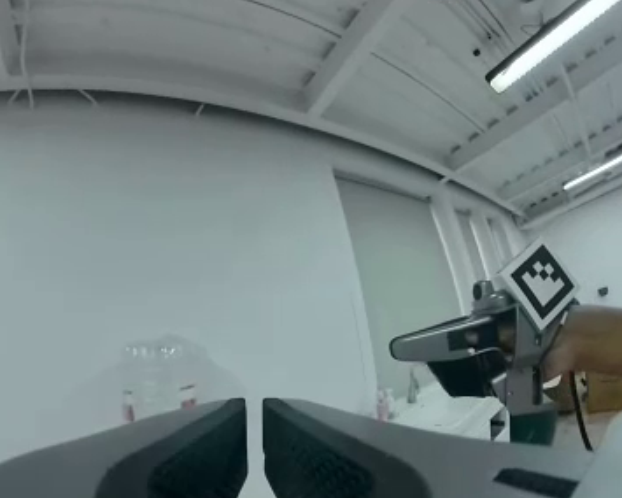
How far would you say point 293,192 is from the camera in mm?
1532

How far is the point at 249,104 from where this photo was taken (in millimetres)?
1407

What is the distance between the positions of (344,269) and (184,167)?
1.026 metres

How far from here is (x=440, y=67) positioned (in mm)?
1572

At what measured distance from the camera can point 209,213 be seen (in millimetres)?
1199

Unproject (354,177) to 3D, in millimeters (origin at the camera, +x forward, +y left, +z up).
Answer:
(2090, -351, 558)

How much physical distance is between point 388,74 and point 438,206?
1.433 meters

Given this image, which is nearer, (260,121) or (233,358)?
(233,358)

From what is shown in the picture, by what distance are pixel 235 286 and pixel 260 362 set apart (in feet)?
1.160

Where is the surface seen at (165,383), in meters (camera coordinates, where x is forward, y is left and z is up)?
(0.605, 0.394, -0.376)

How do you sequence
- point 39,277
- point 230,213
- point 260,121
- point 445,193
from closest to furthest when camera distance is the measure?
point 39,277 → point 230,213 → point 260,121 → point 445,193

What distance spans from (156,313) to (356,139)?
5.664 ft

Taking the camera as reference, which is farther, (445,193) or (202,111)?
(445,193)

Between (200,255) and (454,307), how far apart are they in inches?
85.43

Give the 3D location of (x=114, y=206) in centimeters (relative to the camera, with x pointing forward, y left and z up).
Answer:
(95.8, 85.0, 20.7)

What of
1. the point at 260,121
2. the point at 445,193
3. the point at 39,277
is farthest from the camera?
the point at 445,193

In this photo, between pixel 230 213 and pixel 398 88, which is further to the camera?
pixel 398 88

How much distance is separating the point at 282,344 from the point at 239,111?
143.7 cm

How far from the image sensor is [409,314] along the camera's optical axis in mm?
1857

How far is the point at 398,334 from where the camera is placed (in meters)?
1.723

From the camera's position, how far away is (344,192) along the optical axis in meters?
1.975

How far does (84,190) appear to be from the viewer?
2.957 feet

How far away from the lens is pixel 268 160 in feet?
5.021
